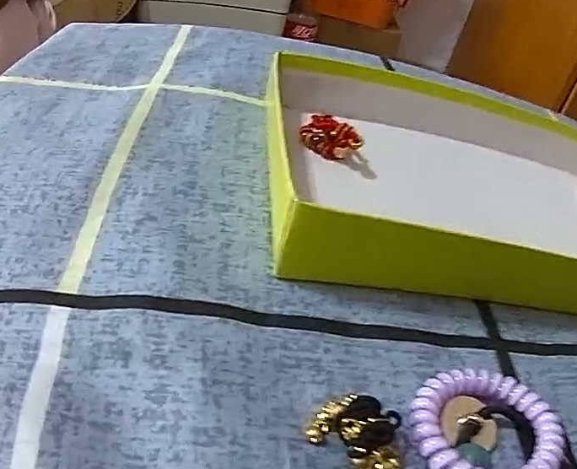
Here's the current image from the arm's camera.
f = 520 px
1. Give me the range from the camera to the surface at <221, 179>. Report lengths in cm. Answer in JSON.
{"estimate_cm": 23}
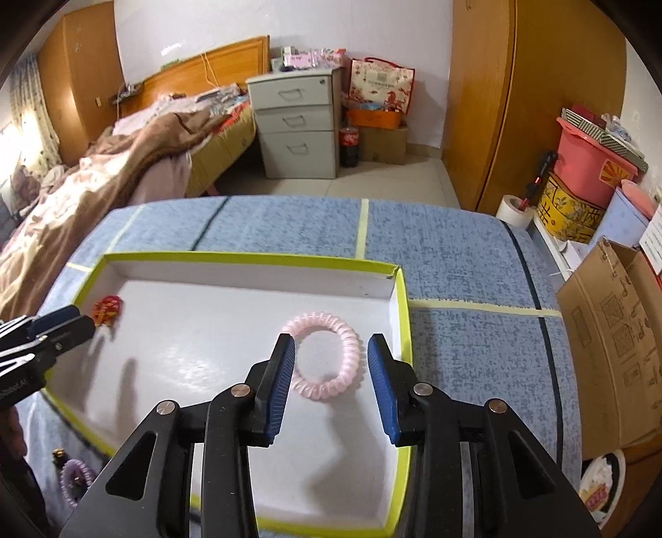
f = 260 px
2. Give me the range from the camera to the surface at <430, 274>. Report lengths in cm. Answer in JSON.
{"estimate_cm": 18}
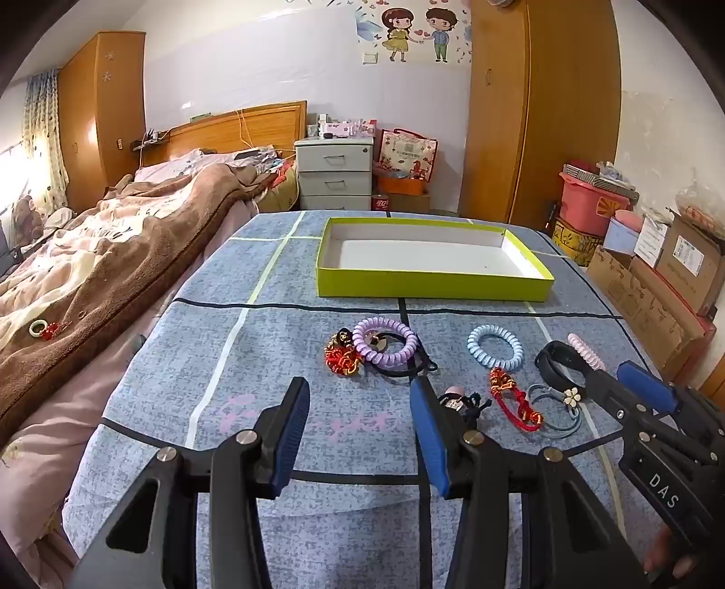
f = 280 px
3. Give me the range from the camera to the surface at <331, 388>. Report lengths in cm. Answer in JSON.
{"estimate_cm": 20}
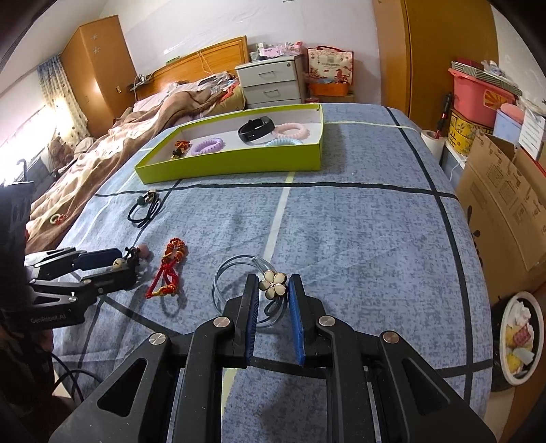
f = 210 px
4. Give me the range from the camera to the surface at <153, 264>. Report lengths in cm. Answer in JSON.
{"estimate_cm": 17}
